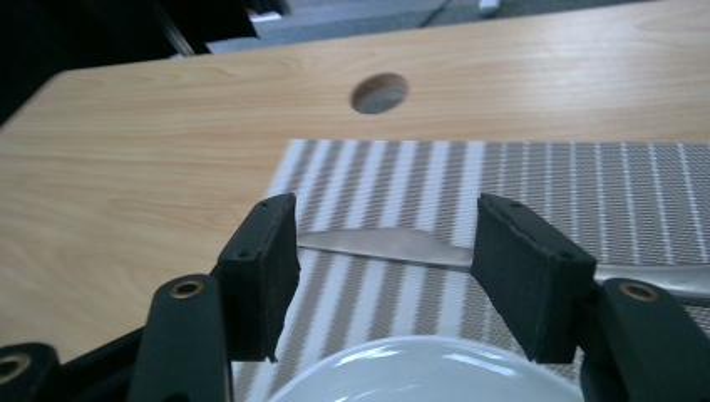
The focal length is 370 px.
### which of the knife at 394,245 and pixel 344,382 does the camera see from farther away
knife at 394,245

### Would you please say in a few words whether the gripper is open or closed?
It is open.

### Say which is nearer to the lens: the plate at 419,369 or the placemat at 545,185.
plate

### What's the spatial distance between the placemat at 545,185 and the plate at 419,369, in inches? Digits only.
4.8

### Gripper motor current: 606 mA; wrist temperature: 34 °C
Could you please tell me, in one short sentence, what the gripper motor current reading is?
The gripper motor current is 606 mA.

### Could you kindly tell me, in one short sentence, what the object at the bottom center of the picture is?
It is a white plate.

### Could you estimate how far pixel 62,262 is from the camera, in inches? Digits only.
11.8

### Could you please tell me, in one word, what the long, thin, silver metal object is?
Knife

